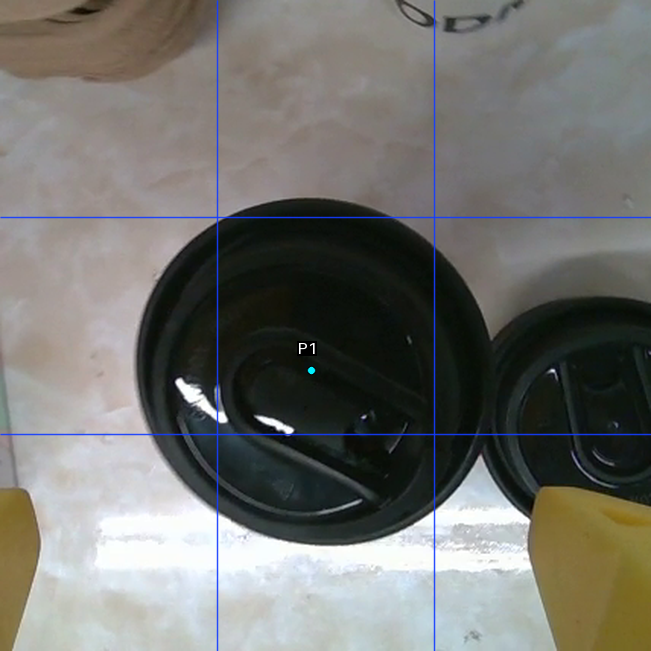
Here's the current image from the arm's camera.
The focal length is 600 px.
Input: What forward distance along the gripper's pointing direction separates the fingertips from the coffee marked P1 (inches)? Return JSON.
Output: {"answer_in": 1.8}
